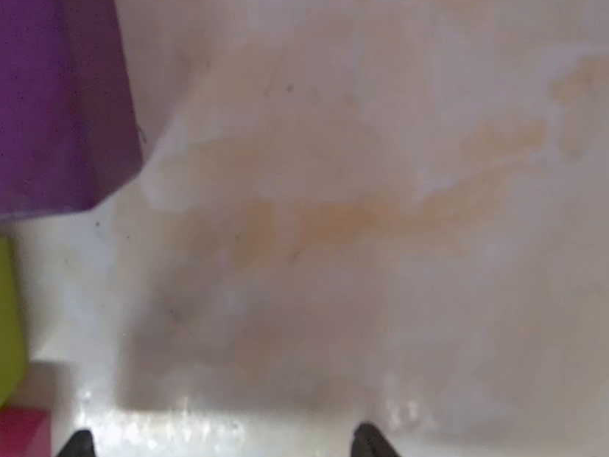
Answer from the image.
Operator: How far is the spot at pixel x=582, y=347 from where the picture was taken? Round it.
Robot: It's about 11 cm away.
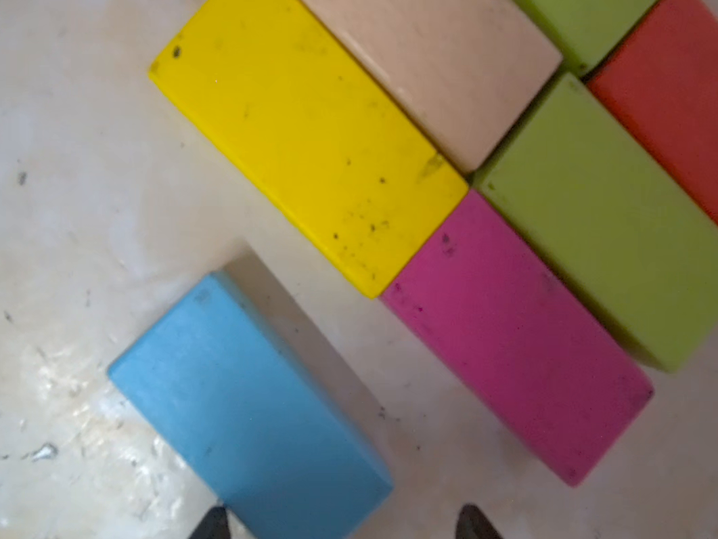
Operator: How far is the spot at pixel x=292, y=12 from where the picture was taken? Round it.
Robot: It's about 9 cm away.
